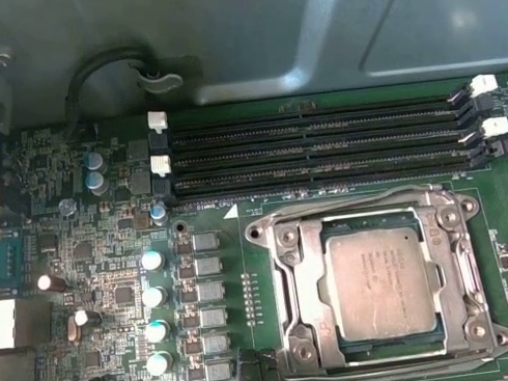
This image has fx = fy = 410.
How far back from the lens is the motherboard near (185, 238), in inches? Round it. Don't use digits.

seven inches

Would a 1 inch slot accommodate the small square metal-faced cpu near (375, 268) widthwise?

no

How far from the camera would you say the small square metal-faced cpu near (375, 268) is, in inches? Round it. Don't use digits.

seven inches

